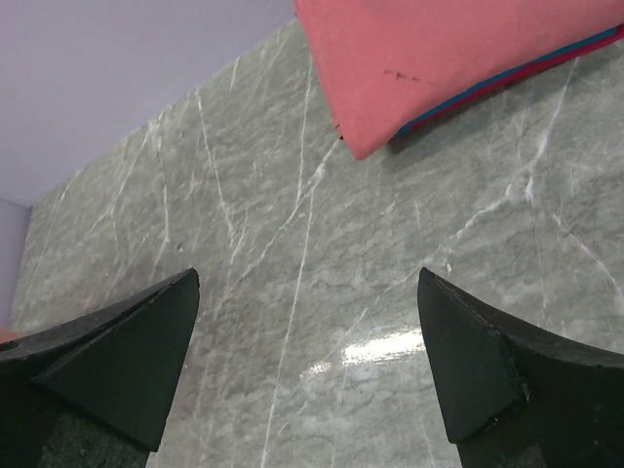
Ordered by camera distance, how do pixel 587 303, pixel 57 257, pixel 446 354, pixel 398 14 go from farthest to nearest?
pixel 57 257 → pixel 398 14 → pixel 587 303 → pixel 446 354

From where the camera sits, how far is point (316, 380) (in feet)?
1.20

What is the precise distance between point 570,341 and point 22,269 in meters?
0.98

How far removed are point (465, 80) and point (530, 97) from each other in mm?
79

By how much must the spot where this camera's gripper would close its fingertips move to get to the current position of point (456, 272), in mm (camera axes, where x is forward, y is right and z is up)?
(177, 122, -16)

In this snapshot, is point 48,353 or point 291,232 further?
point 291,232

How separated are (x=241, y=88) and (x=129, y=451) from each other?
1.810 ft

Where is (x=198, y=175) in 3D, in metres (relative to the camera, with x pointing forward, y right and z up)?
(0.561, -0.178, 0.082)

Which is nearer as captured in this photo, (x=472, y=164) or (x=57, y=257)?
(x=472, y=164)

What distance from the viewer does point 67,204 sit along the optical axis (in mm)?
767

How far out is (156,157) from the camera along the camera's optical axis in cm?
63.9

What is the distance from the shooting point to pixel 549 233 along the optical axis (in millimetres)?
297

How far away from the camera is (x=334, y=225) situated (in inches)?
16.02

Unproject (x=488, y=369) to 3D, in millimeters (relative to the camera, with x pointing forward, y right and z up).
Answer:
(85, 38, -31)

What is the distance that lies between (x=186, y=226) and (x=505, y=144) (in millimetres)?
412

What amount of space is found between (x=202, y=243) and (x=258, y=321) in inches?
5.98

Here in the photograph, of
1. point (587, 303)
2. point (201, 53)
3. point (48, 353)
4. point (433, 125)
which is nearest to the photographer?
point (48, 353)

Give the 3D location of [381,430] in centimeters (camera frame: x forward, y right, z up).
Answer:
(31.9, 5.2, -16.6)

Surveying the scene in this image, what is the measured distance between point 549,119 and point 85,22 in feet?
1.97

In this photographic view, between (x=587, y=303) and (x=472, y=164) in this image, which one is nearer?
(x=587, y=303)

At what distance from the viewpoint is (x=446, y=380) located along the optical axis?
115 millimetres

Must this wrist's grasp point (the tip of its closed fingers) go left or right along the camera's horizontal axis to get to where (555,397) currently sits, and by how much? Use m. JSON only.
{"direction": "right", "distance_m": 0.043}

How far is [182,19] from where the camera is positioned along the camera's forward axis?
543 millimetres

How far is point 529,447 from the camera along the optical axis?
0.07 metres

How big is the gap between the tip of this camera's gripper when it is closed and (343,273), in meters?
0.24

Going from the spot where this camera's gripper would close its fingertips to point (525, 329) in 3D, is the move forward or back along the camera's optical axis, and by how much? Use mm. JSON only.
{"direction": "back", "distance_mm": 61}

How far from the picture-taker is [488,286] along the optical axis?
1.013ft
